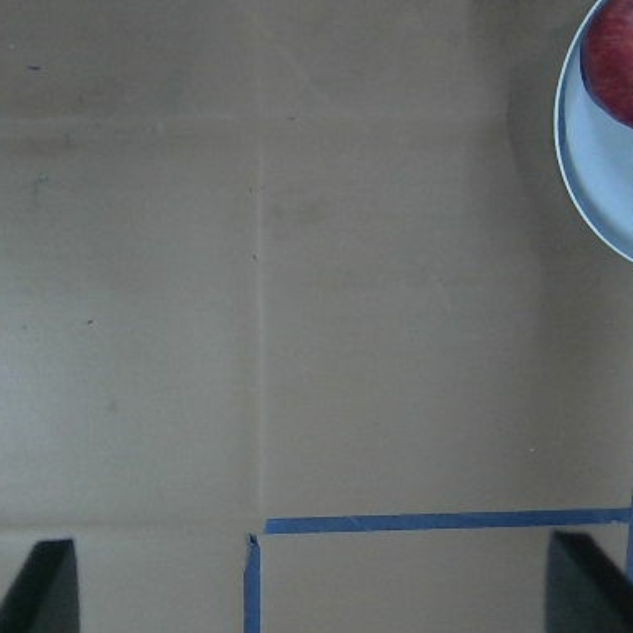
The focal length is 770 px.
Starting from the current fingertip position, how should the arm move in the gripper frame to reach the plate at (602, 153)?
(a) left by 18.2 cm; down by 10.2 cm; forward by 27.4 cm
(b) right by 18.2 cm; down by 10.2 cm; forward by 27.4 cm
(c) right by 18.2 cm; up by 10.2 cm; forward by 27.4 cm
(d) left by 18.2 cm; up by 10.2 cm; forward by 27.4 cm

(c)

